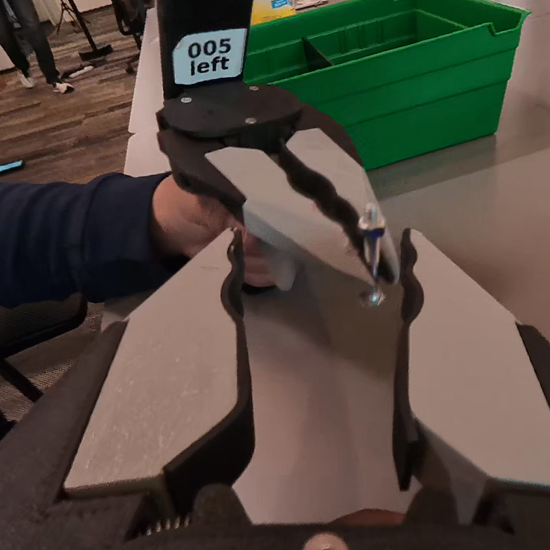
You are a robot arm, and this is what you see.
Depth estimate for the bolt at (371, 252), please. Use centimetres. about 15.6 cm
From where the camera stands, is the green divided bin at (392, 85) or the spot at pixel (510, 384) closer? the spot at pixel (510, 384)
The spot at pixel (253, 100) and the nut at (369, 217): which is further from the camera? the spot at pixel (253, 100)
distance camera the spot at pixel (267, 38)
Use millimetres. about 473 mm
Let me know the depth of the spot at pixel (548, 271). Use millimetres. about 245 mm
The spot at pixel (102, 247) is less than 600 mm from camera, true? yep
